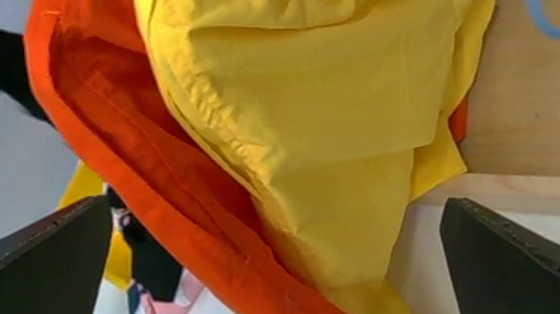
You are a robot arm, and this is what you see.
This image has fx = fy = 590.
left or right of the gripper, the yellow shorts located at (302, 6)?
Should be right.
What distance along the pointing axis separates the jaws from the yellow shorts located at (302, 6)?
149 mm along the approach axis.
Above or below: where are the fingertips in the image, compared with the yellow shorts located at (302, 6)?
In the image, the fingertips are below the yellow shorts located at (302, 6).
